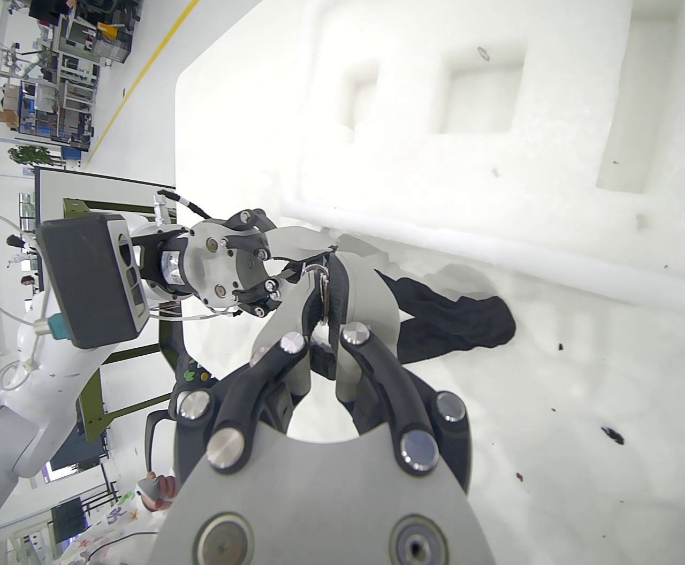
Between point (70, 81) and point (257, 365), the nearer to the camera turns out to be point (257, 365).
Between point (374, 515) and point (494, 143), the nearer to the camera turns out to be point (374, 515).
Between point (68, 226) and point (165, 136), the nearer to the camera turns out to be point (68, 226).
